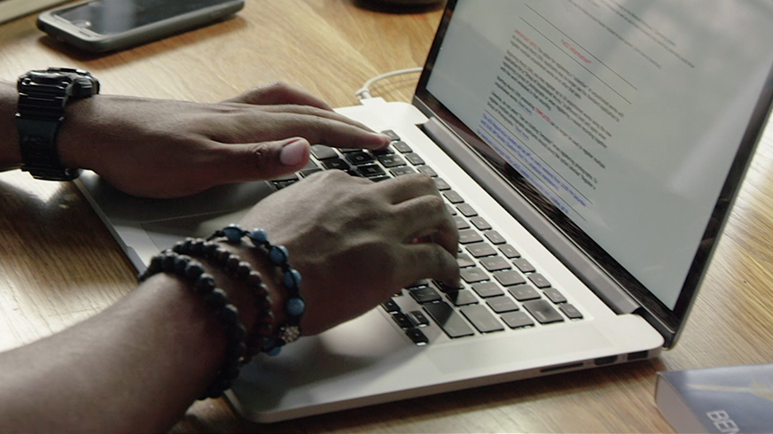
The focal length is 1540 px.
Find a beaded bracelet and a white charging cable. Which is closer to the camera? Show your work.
Beaded bracelet: pixel (217, 308), depth ≈ 69.0 cm
White charging cable: pixel (373, 80), depth ≈ 96.9 cm
Compare the depths: 69.0 < 96.9
Closer to the camera: beaded bracelet
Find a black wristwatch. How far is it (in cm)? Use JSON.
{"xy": [48, 116], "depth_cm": 82.7}
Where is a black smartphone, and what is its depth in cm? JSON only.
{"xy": [139, 14], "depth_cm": 100.1}
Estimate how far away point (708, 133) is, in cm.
73.2
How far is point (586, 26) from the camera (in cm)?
79.8
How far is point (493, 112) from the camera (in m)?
0.86
